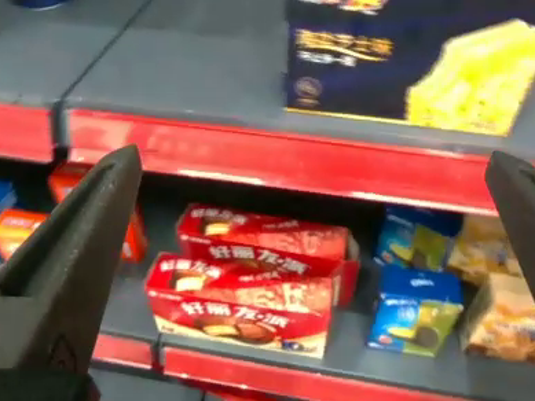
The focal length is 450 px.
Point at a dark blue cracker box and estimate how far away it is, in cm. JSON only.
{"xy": [420, 306], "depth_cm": 46.9}
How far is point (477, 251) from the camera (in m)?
0.542
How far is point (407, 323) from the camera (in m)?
0.491
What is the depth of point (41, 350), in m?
0.070
